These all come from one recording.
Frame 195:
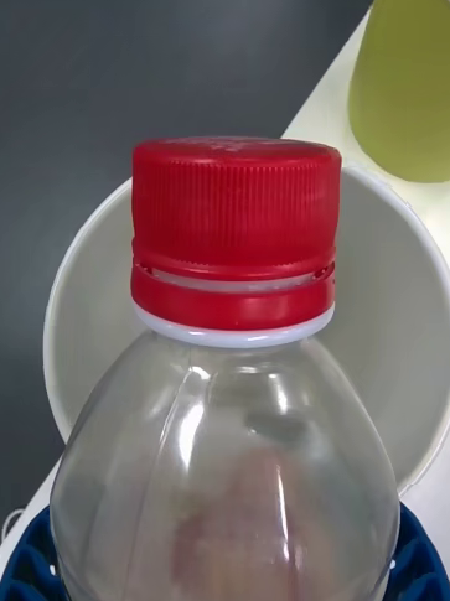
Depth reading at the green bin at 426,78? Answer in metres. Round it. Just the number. 0.33
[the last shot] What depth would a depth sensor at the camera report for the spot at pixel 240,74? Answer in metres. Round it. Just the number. 1.30
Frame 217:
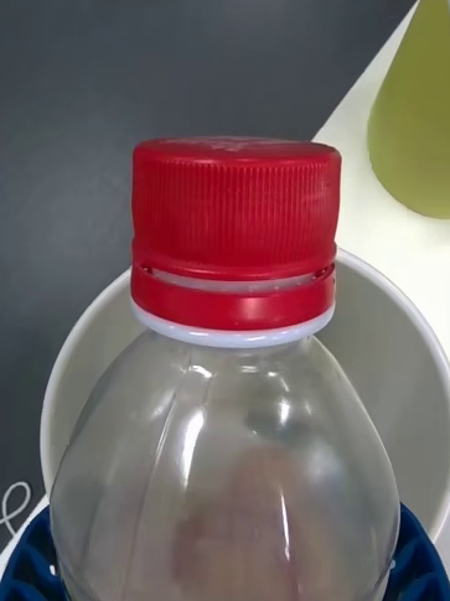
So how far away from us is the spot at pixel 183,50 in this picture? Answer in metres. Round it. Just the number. 1.26
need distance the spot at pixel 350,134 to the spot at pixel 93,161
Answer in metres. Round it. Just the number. 0.93
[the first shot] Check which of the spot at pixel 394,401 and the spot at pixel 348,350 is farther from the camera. spot at pixel 348,350
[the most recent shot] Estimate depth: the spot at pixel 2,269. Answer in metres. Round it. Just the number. 1.23
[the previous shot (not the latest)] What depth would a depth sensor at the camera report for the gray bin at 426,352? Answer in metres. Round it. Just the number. 0.26
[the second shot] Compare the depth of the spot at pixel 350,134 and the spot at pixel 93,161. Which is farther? spot at pixel 93,161
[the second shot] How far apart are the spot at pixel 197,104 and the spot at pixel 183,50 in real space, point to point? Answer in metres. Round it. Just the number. 0.15
